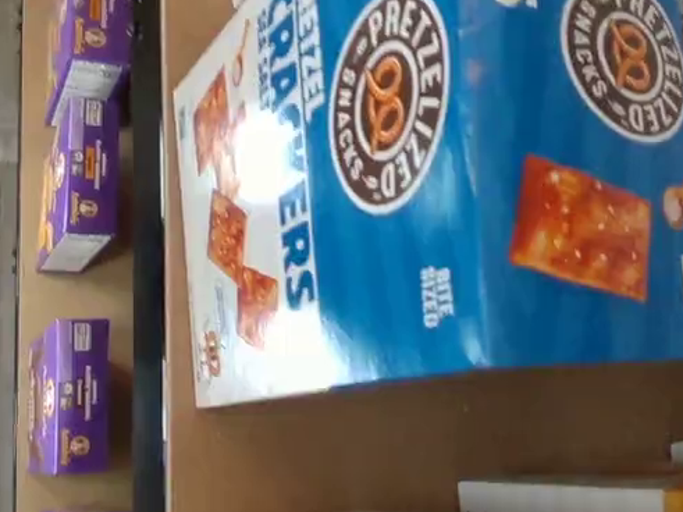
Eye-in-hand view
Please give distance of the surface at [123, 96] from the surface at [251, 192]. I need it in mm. Somewhere around 746 mm.
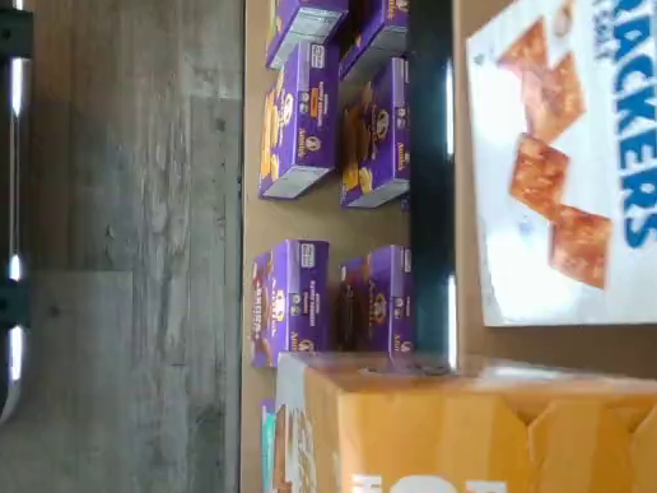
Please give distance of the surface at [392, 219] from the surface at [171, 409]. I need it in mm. Somewhere around 394 mm.
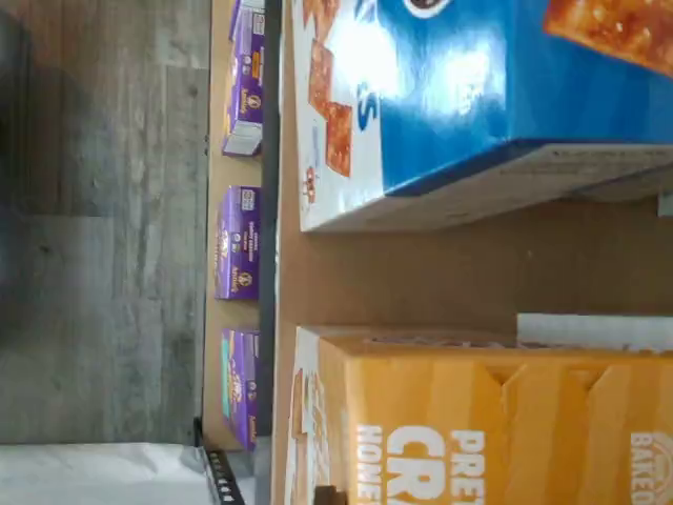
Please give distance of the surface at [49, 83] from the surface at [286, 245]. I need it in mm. Somewhere around 818 mm.
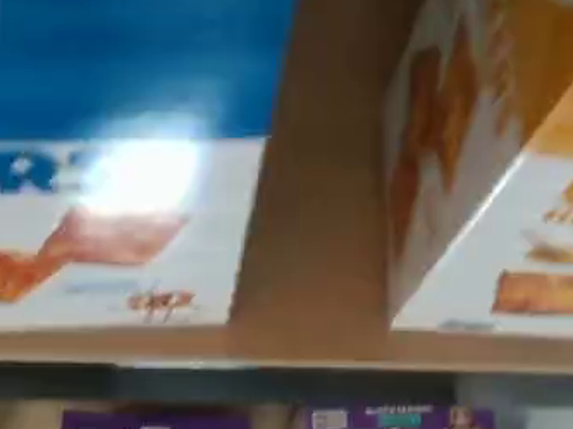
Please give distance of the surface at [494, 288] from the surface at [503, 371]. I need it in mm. Somewhere around 63 mm.
